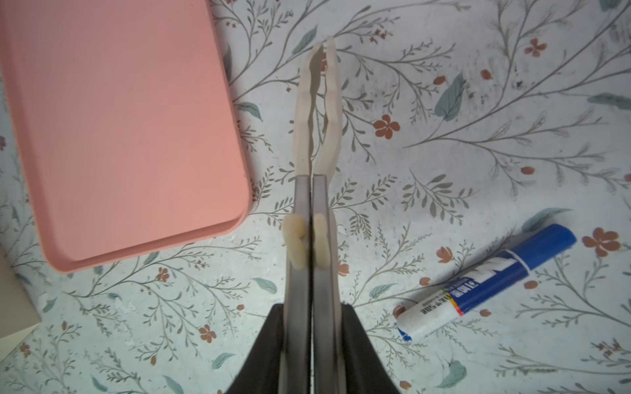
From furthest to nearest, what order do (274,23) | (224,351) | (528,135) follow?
(224,351), (274,23), (528,135)

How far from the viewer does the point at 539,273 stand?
6.26 inches

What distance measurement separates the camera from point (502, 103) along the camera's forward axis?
6.29 inches

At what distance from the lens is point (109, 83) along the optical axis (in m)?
0.232

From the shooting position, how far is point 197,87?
0.690ft

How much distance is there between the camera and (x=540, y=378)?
162mm

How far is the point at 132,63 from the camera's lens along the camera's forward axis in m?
0.225

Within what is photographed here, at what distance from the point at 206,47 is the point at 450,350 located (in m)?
0.323

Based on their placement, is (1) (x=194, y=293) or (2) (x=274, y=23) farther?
(1) (x=194, y=293)

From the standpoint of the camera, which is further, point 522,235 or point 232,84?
point 232,84

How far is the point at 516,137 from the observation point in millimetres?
159

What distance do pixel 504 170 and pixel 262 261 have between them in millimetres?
208

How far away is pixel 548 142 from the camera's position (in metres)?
0.155

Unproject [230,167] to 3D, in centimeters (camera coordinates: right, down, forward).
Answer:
(-7.8, -2.1, 20.6)

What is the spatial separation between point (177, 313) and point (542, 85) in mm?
364

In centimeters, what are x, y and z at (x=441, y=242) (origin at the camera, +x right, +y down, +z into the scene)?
(10.0, 3.7, 17.2)

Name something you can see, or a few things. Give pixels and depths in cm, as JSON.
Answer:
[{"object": "floral bench", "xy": [444, 153], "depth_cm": 17.0}, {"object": "flat pink tray", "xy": [119, 119], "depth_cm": 23.2}]

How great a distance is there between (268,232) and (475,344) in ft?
0.609
